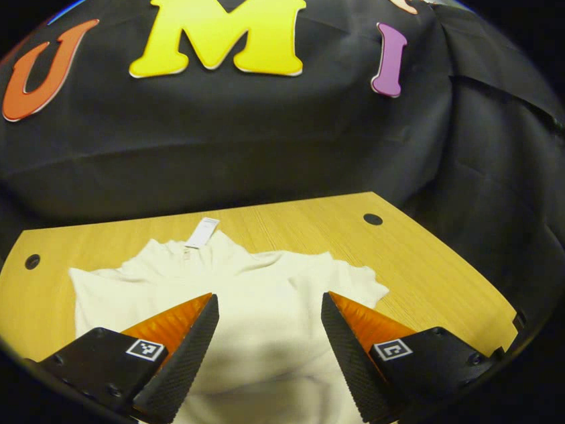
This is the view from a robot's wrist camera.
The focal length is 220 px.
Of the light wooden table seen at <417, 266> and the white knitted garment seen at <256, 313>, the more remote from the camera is the light wooden table.
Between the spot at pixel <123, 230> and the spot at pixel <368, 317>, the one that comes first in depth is the spot at pixel <368, 317>.
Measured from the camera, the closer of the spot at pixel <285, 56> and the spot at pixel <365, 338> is the spot at pixel <365, 338>.
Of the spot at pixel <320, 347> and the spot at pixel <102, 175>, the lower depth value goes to the spot at pixel <320, 347>.
